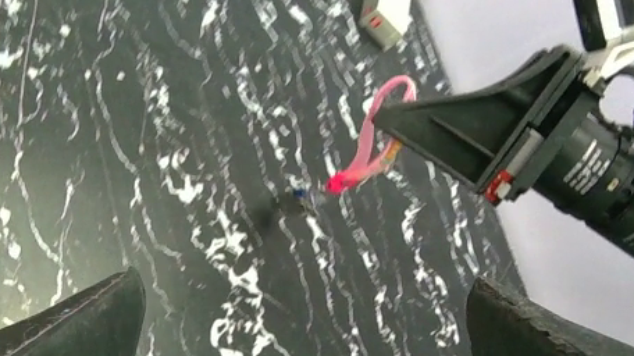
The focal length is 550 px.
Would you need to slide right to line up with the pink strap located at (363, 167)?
Yes

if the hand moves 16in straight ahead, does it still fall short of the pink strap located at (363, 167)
No

